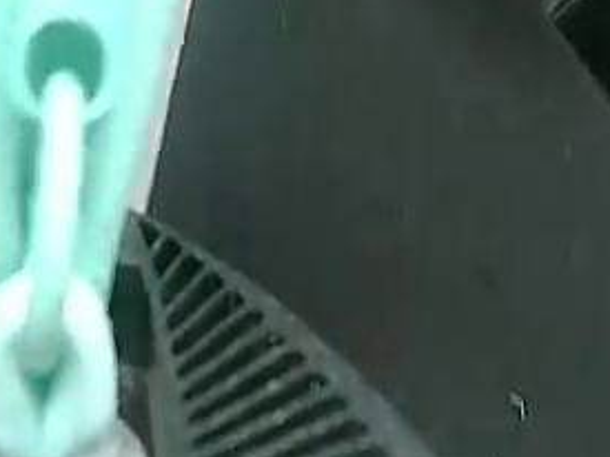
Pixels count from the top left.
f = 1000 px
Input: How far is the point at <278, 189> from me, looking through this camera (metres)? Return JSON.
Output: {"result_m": 0.375}
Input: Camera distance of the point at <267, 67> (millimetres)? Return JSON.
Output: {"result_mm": 398}
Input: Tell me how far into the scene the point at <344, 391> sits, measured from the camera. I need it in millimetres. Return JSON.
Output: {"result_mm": 102}
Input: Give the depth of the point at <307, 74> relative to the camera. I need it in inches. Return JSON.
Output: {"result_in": 16.1}
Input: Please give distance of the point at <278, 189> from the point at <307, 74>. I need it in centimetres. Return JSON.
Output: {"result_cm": 5.9}
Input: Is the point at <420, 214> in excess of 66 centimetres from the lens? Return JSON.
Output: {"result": false}
